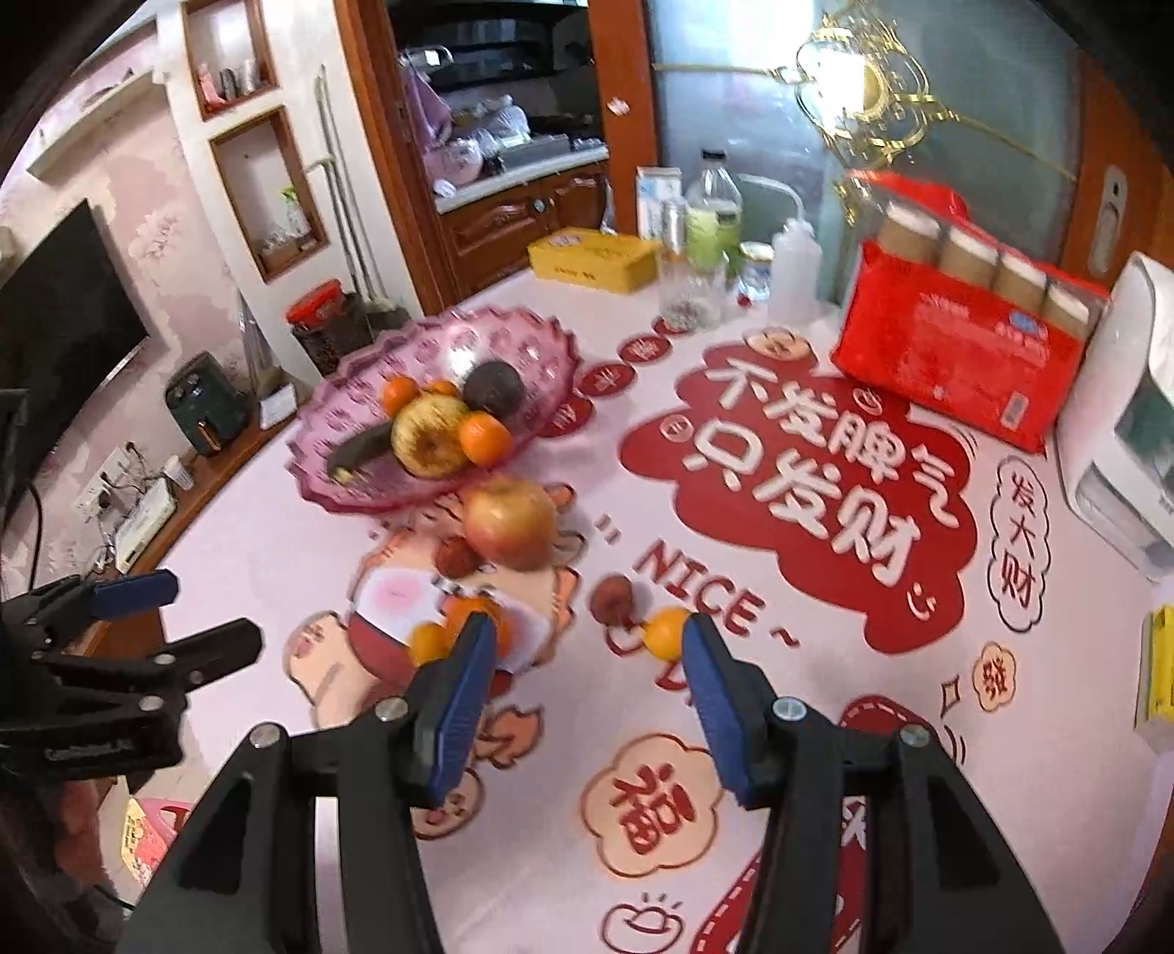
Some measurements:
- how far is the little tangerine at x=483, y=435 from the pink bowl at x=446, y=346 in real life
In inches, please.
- The distance is about 7.4 inches.
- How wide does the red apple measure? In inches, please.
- Somewhere near 2.4 inches.
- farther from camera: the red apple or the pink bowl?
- The pink bowl, it's more distant.
